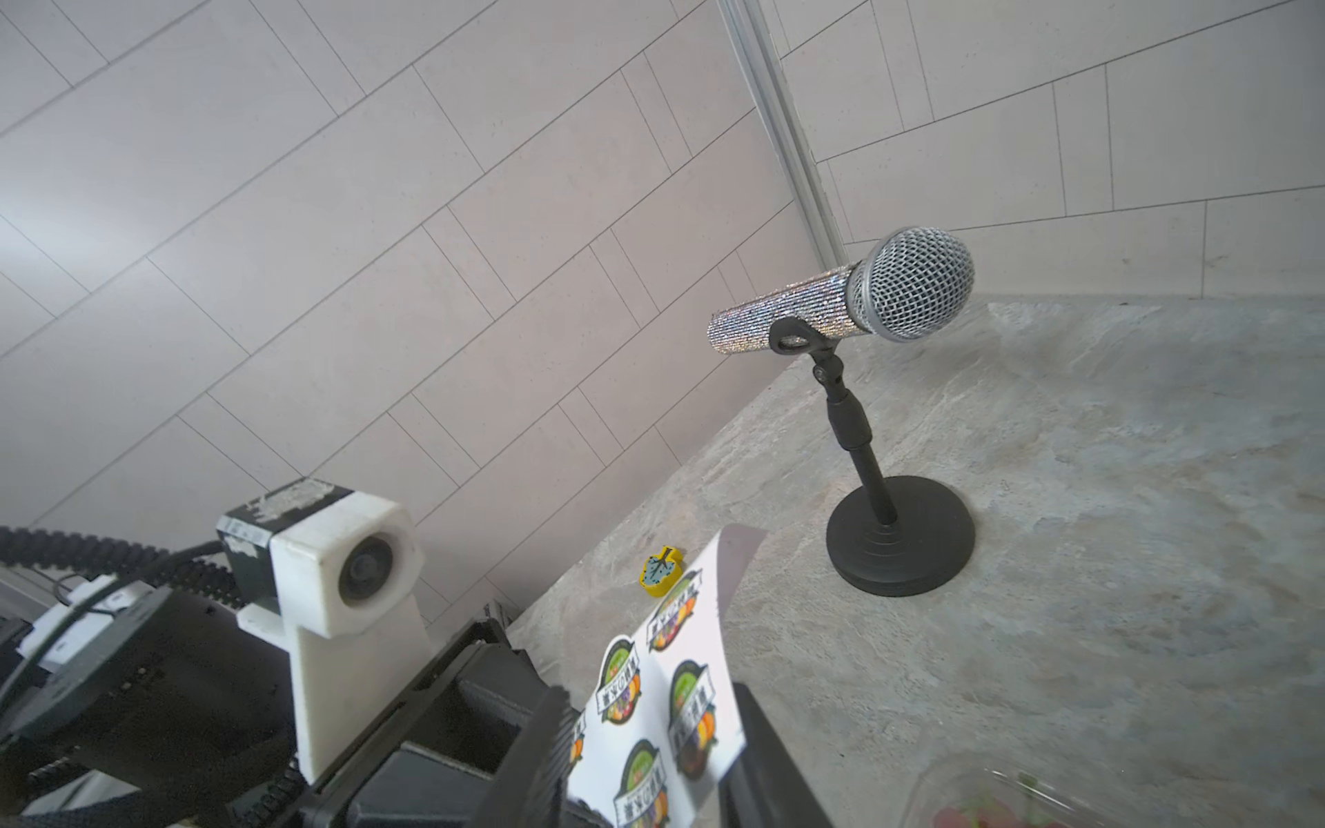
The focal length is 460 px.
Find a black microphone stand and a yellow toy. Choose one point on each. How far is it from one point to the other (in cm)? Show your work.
Black microphone stand: pixel (899, 527), depth ≈ 39.3 cm
Yellow toy: pixel (664, 564), depth ≈ 53.6 cm
Offset across the image ≈ 20.3 cm
Depth offset = 53.6 - 39.3 = 14.3 cm
Straight-line distance = sqrt(offset across the image^2 + depth offset^2) = sqrt(20.3^2 + 14.3^2) = 24.8 cm
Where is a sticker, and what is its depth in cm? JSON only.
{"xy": [618, 679], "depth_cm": 12.1}
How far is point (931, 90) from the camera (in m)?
0.49
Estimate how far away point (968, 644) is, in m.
0.32
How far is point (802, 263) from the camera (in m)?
0.74
